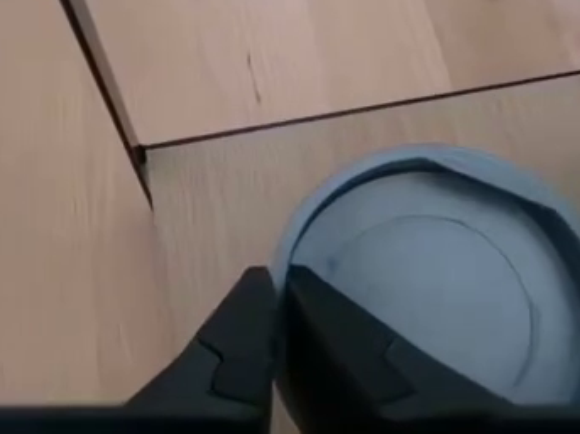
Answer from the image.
In this photo, of the tuna can located at (447, 276) and the shelf located at (401, 5), the one closer to the camera is the tuna can.
A string stretched from the tuna can located at (447, 276) to the shelf located at (401, 5) would measure 0.139 meters.
For point (474, 122) versus point (103, 61), closer to the camera is point (474, 122).
The straight-line distance between point (569, 336) and point (208, 191) is 0.084 meters.
The estimated depth of point (112, 328) from the camera is 0.161 meters.
The camera sees point (569, 336) at a depth of 0.116 meters.
